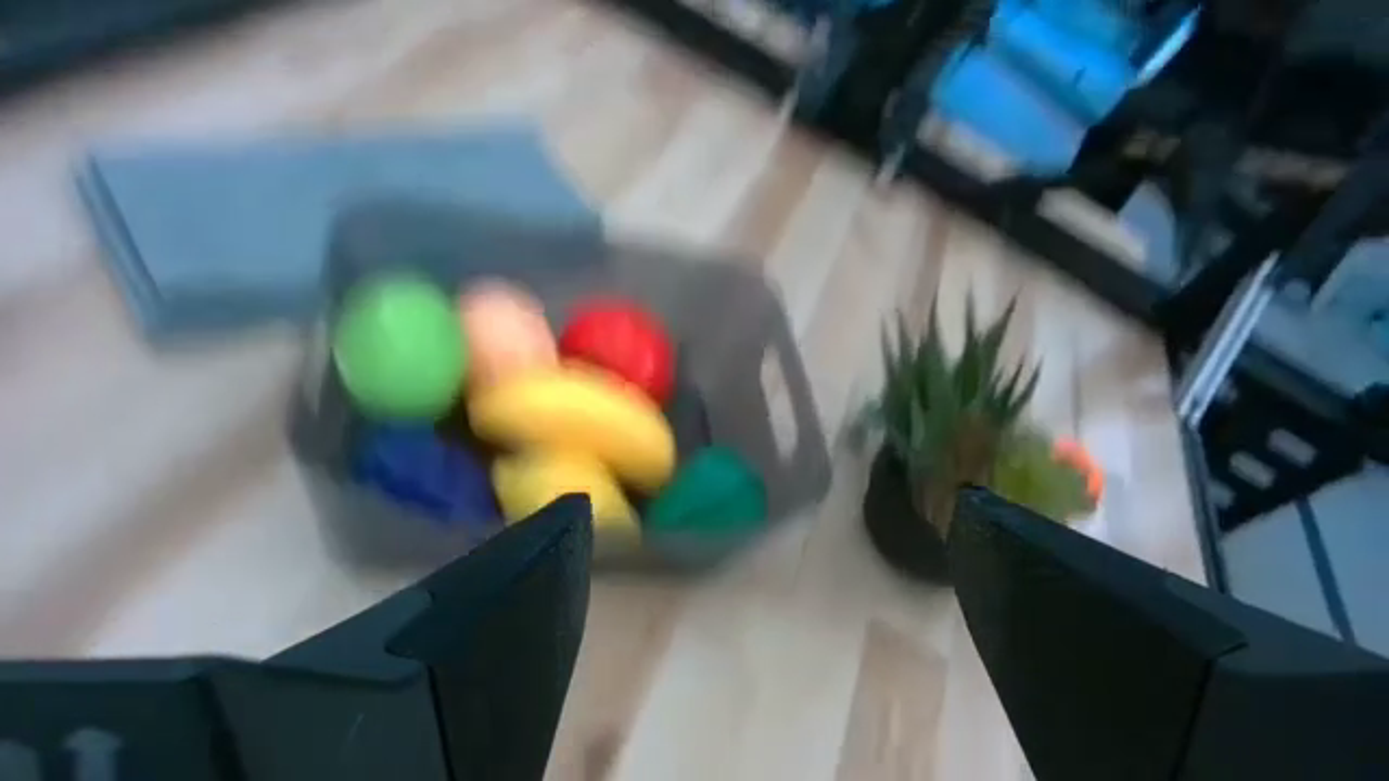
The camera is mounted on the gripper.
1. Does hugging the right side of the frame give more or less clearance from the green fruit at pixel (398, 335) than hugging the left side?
more
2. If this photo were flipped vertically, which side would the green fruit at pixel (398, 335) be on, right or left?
left
